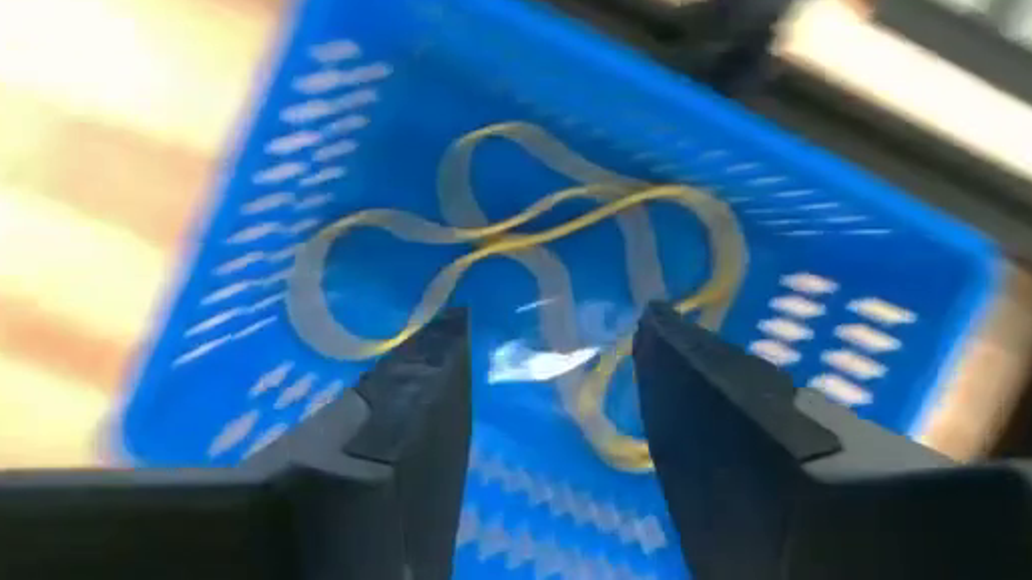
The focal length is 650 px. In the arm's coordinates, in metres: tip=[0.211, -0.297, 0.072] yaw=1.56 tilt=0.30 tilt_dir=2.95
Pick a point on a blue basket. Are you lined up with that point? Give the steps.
Blue basket: at (428, 57)
Going straight down, the gripper lands at: (523, 267)
Error right in the image ≈ -0.026 m
Error up in the image ≈ 0.056 m
Image right, in the arm's axes = (cos(yaw), sin(yaw)) = (cos(1.56), sin(1.56)) = (0.011, 1.000)
Image up, in the arm's axes = (-sin(yaw), cos(yaw)) = (-1.000, 0.011)
Move = error right * image right + error up * image up = -0.026 * (0.011, 1.000) + 0.056 * (-1.000, 0.011) = (-0.056, -0.025) m
New position = tip + move = (0.211, -0.297) + (-0.056, -0.025) = (0.155, -0.322) m
Length of the move = sqrt((-0.056)^2 + (-0.025)^2) = 0.061 m
Lined up (within 0.02 m)? 0.061 >= 0.02, so no
